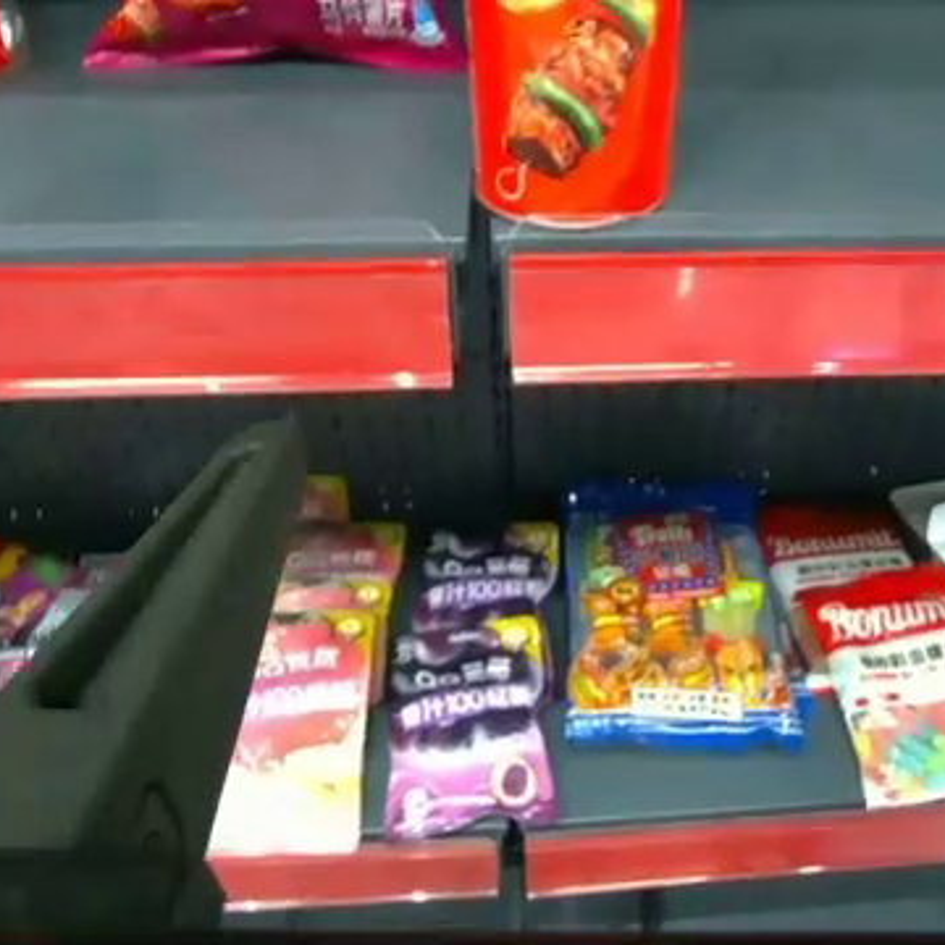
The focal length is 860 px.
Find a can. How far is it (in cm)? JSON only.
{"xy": [570, 56], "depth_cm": 23.8}
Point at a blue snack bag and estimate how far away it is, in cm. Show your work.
Pixel: (681, 668)
Edges: (573, 615), (778, 615)
Apparent size = 778 - 573 = 205 px
Physical size ≈ 15.3 cm
Depth = focal length * physical size / apparent size = 860 * 15.3 / 205 = 64.2 cm
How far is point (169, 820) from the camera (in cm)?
8.2
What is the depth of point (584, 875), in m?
0.555
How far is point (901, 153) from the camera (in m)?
0.319
